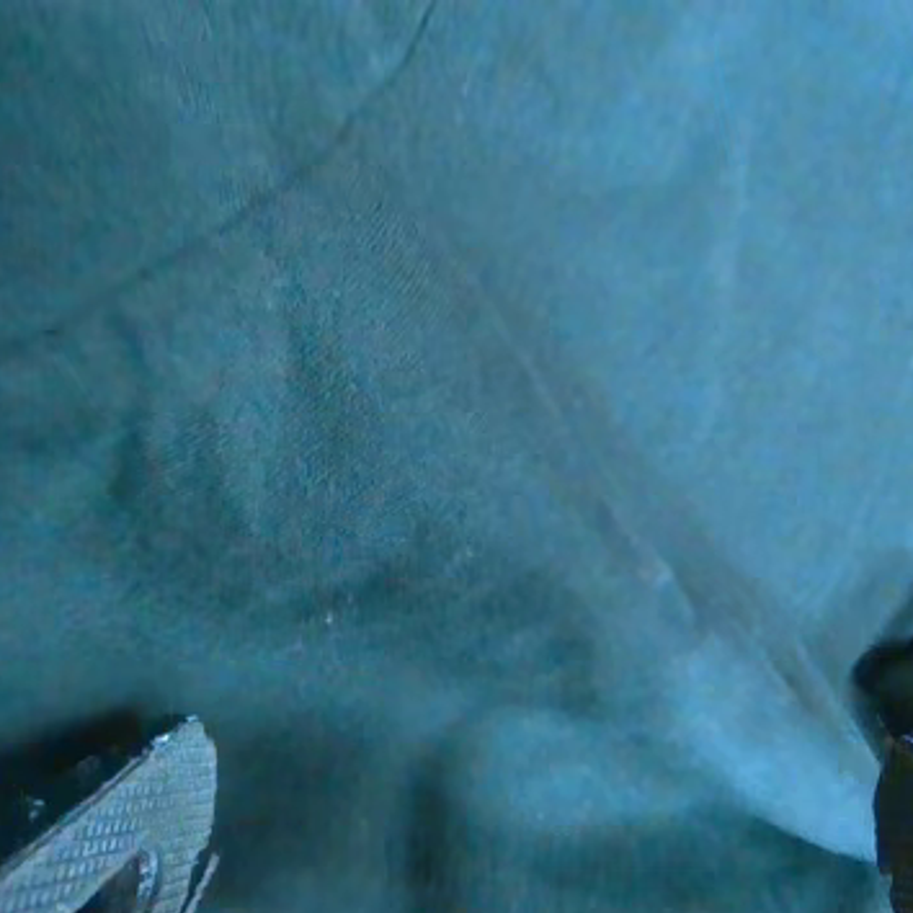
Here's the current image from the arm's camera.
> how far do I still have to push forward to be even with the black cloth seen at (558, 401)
0.07 metres
